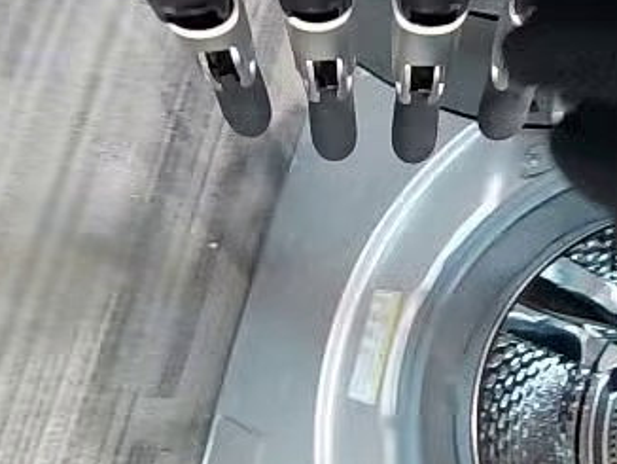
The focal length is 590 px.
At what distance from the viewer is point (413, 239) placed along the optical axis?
0.464 m

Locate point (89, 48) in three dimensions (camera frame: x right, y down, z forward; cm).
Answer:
(-18.8, -16.1, 55.2)

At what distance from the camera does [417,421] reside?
41.4 cm

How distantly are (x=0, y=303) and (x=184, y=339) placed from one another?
160mm

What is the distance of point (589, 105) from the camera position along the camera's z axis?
0.208 ft

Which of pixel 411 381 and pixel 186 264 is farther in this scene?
pixel 186 264

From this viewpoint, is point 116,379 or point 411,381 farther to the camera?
point 116,379

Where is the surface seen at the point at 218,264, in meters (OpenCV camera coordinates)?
(-0.090, 0.034, 0.625)

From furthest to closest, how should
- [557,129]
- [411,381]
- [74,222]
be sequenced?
[74,222] > [411,381] > [557,129]

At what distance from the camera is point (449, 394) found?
1.413ft

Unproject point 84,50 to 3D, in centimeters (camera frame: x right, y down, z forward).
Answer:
(-19.2, -15.8, 55.0)

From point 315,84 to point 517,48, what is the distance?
9.8cm

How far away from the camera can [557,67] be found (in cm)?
6.3

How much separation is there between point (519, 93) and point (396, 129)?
0.132 ft

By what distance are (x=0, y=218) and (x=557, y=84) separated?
535 mm

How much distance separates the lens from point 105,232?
1.852 feet

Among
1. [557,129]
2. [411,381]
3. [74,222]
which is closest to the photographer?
[557,129]

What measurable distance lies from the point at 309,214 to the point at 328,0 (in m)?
0.451

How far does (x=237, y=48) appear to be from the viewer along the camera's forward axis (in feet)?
0.467

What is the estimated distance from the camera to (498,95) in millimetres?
158

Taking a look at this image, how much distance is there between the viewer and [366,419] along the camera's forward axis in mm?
439

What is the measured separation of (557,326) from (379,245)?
1.066 feet
